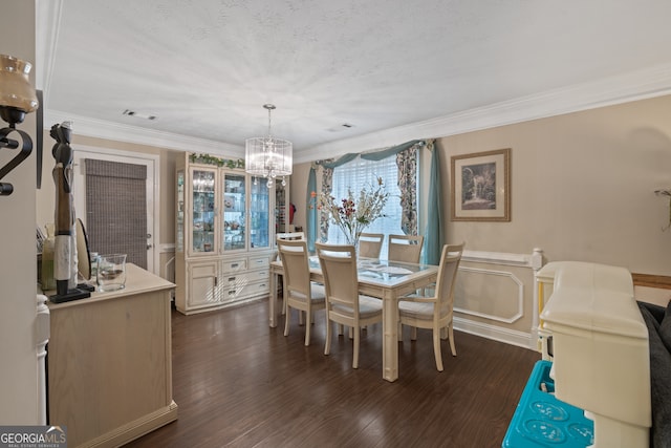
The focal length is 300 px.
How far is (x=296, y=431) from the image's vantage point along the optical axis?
1.86m

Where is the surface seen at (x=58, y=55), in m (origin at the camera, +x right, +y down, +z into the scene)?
(-2.05, -1.25, 2.19)

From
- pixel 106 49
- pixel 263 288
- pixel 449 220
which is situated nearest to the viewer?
pixel 106 49

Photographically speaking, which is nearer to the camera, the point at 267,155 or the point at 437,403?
the point at 437,403

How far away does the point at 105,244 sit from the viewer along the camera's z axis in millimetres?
3791

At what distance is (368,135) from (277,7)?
9.13ft

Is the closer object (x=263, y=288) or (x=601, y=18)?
(x=601, y=18)

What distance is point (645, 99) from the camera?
251 centimetres

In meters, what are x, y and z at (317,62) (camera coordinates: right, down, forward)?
(-0.14, -1.25, 2.29)

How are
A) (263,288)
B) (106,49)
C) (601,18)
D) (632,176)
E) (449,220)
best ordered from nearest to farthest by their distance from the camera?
(601,18)
(106,49)
(632,176)
(449,220)
(263,288)

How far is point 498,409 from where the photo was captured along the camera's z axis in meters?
2.06

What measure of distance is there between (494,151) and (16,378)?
3.87 meters

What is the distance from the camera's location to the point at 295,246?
313 centimetres

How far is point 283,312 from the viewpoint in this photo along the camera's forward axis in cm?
413

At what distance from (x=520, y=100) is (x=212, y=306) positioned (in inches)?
182

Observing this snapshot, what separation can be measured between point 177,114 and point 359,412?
3.60 metres

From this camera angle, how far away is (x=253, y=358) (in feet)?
9.21

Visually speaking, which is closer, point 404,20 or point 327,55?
point 404,20

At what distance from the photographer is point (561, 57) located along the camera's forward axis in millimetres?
2229

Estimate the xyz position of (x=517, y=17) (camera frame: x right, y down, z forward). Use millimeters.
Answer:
(1088, -1235, 1772)

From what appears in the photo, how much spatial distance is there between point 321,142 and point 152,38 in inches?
119

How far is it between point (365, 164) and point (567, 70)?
8.48ft

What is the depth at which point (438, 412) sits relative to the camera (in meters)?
2.04
